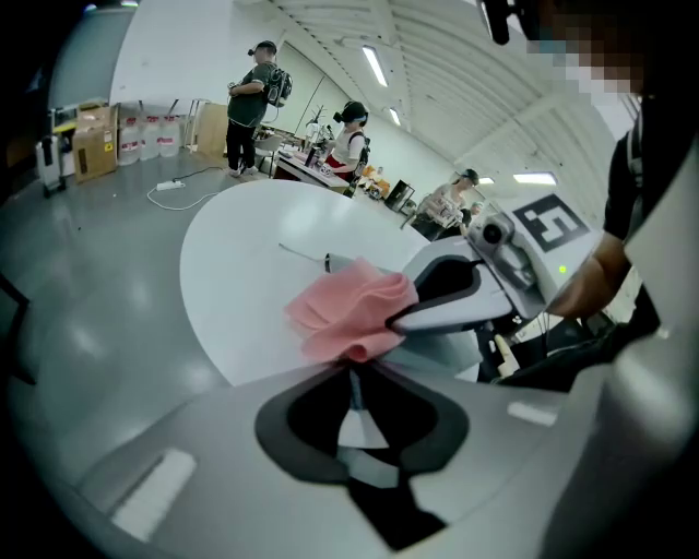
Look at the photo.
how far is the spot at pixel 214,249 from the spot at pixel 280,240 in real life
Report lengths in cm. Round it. Somewhere around 7 cm.
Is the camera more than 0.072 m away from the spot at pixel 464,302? yes
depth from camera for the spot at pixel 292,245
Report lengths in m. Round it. About 0.19 m.
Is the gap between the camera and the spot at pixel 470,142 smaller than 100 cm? no
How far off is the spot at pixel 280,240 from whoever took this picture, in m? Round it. 0.18 m, roughly.
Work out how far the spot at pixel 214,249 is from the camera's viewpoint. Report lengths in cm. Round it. Maybe 13 cm.
